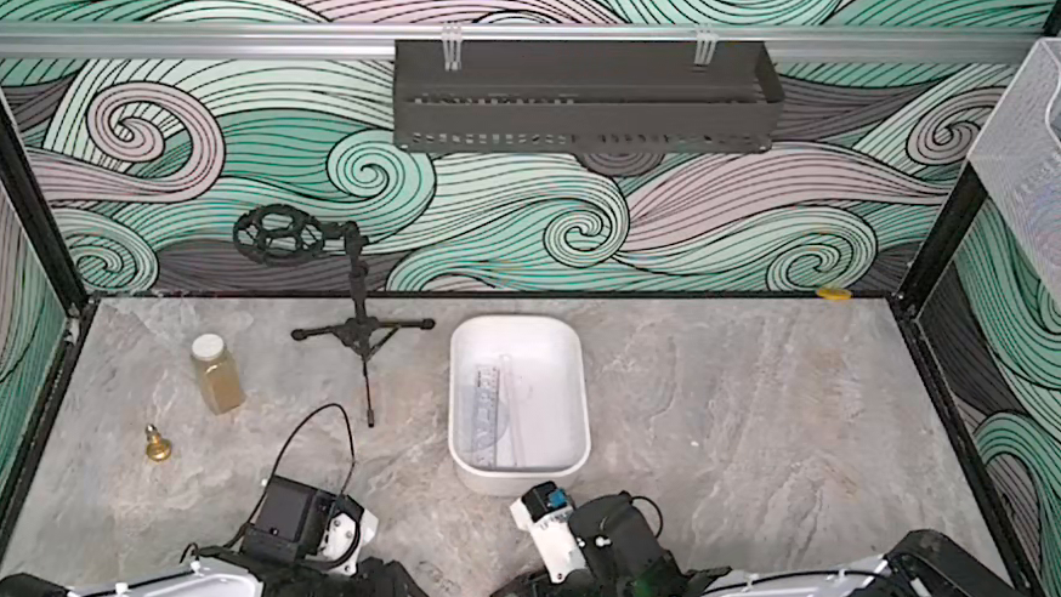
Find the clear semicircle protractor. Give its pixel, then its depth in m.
(488, 410), 1.107 m
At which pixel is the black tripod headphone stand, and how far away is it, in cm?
(284, 236), 97.0 cm
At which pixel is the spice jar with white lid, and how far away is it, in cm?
(222, 392), 108.7 cm
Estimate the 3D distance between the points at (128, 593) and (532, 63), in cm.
69.0
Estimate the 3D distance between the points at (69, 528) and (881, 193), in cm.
109.7
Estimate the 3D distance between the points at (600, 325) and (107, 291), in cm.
70.4
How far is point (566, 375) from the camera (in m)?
1.130
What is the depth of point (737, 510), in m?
1.023
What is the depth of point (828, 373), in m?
1.152
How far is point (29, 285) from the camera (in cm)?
116.6
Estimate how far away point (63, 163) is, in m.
1.114
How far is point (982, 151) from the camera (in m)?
0.964
